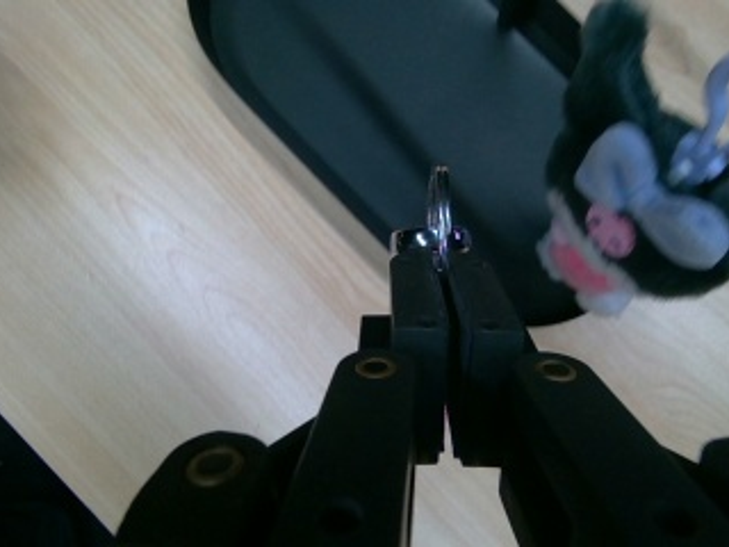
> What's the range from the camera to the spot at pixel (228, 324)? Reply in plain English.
The distance between the lens and the spot at pixel (228, 324) is 11.5 inches.
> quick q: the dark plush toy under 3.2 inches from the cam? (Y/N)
N
